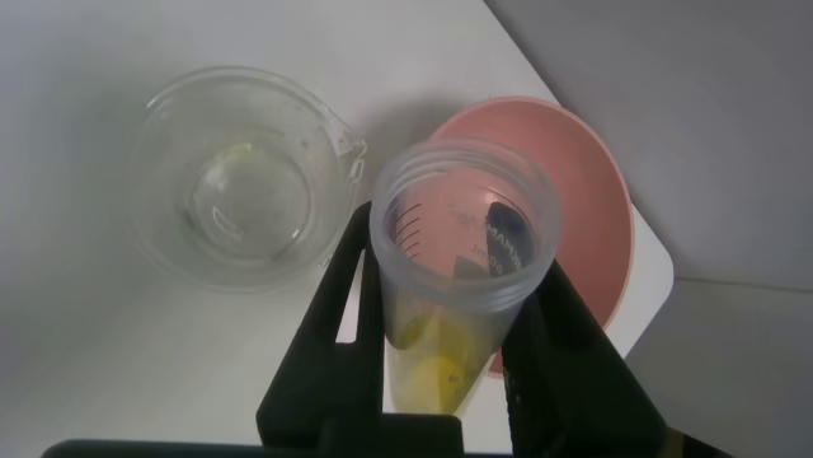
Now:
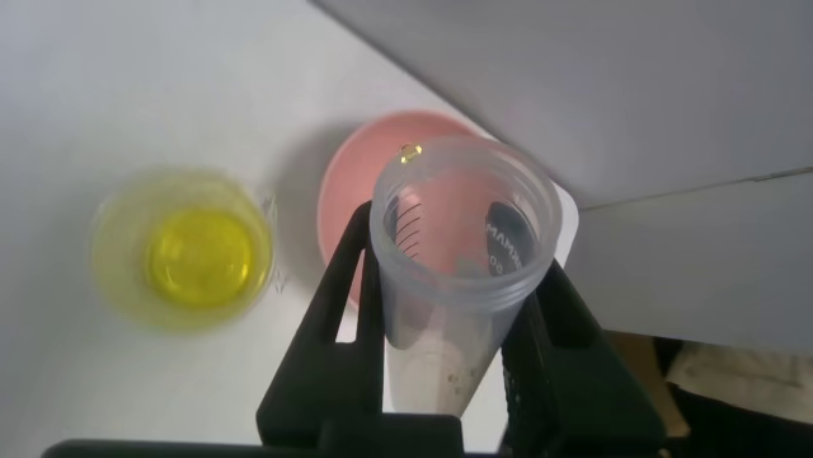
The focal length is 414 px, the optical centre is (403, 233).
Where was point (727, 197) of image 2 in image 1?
out of view
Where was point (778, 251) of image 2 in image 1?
out of view
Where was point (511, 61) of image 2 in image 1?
[669, 77]
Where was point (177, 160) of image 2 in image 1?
[258, 88]
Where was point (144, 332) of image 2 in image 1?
[166, 266]
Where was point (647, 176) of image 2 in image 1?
[789, 259]
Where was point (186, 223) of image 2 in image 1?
[247, 158]
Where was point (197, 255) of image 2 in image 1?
[248, 197]
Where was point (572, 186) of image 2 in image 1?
[678, 248]
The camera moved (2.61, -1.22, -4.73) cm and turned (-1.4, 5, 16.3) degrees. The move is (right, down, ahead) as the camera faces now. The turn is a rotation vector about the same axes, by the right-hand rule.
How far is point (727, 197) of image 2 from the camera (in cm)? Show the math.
Match in image 1: out of view, so can't triangulate
Estimated depth ≈ 33.1 cm
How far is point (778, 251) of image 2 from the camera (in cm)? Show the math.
Match in image 1: out of view, so can't triangulate
Estimated depth ≈ 35.6 cm
